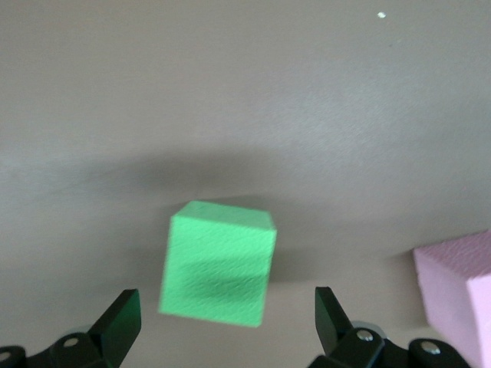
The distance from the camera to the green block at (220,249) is 173 mm.
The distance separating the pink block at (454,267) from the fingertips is 150 mm.
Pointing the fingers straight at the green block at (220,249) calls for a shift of 5 mm left and 21 mm up.
